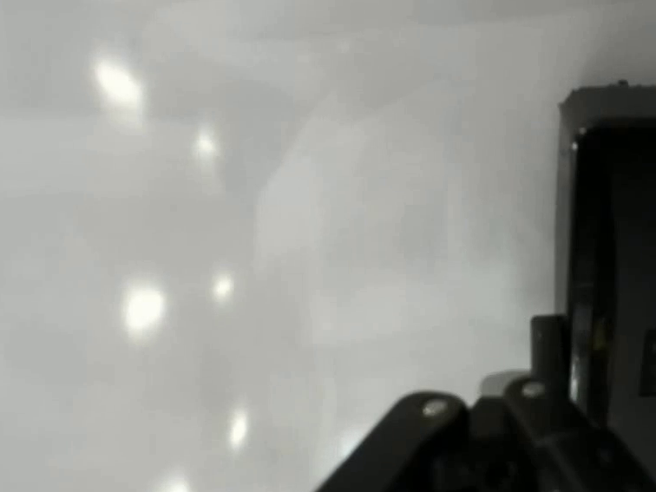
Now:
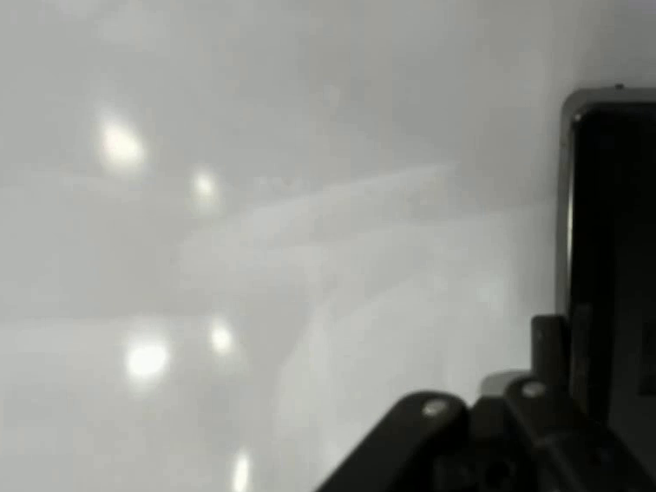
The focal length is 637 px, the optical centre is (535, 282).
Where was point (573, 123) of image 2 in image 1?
moved
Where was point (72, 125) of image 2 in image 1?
out of view
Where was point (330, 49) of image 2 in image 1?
out of view
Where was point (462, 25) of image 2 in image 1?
out of view
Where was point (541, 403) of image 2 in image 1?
on the gripper
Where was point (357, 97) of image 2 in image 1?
out of view
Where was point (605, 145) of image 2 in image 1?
moved
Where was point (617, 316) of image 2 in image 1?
moved
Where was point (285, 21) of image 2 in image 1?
out of view
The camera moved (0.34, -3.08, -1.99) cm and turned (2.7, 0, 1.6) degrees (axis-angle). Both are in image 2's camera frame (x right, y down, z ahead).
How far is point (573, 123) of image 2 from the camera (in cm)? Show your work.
Match in image 1: it moved, so can't triangulate
Estimated depth ≈ 13.6 cm
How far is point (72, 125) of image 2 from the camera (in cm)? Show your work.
Match in image 1: out of view, so can't triangulate
Estimated depth ≈ 13.6 cm
